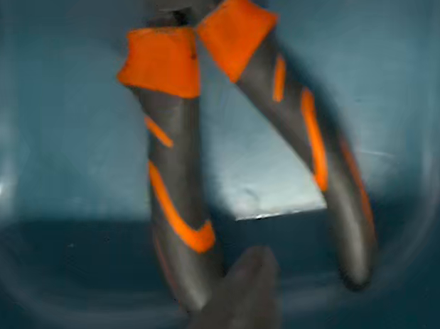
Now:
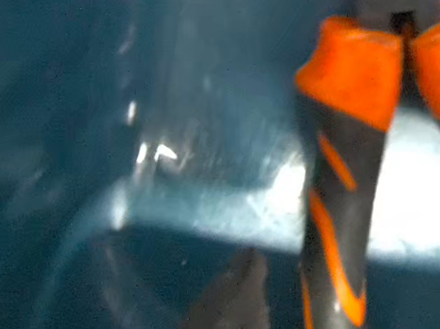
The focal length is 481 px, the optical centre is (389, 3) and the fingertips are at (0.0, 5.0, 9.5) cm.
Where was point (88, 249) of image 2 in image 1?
out of view
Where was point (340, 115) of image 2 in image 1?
[147, 92]
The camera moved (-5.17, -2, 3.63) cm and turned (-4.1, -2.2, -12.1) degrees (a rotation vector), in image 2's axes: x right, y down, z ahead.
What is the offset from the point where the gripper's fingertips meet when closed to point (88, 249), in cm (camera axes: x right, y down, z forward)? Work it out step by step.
In image 1: out of view, so can't triangulate
Depth ≈ 10.2 cm
Right of the camera ≈ -6.4 cm
Down from the camera ≈ 4.9 cm
From the fingertips = (right, down, depth) - fingertips = (-6.4, 4.9, 10.2) - (0.0, 5.0, 9.5) = (-6.4, -0.1, 0.7) cm
Between the fingers? no
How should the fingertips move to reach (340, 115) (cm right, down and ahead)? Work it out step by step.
In image 1: (147, 92)
Lens distortion: small
Corrected for the turn = (147, 92) rotated by (4.1, 2.2, 12.1) degrees = (162, 7)
Parallax in x = 162 - 340 = -178 px
Pixels from centre = 162 - 389 = -227 px
Depth = (focal length × move right - pixels from centre × move ahead) / parallax = (481 × (-5.17) - (-227) × 3.63) / (-178) = (-2486.77 - (-824.01)) / (-178) = -1662.76 / (-178) = 9.3 cm
Right of the camera ≈ -1.0 cm
Down from the camera ≈ 2.0 cm
From the fingertips = (right, down, depth) - fingertips = (-1.0, 2.0, 9.3) - (0.0, 5.0, 9.5) = (-1.0, -3.0, -0.2) cm
Between the fingers? no
